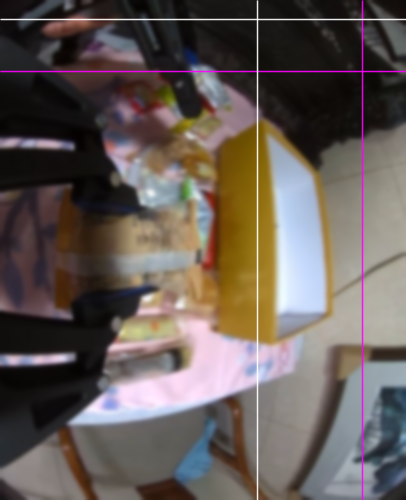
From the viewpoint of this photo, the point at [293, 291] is 41.3 cm away.
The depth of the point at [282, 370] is 40.0 cm.
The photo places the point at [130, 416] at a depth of 19.2 cm.
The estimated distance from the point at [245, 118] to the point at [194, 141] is 27.3 cm.
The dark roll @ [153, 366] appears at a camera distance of 20.2 cm.
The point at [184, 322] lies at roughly 26.7 cm from the camera.
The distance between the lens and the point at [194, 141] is 29.2 cm.
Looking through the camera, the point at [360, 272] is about 40.1 cm away.
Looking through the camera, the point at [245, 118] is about 45.1 cm away.
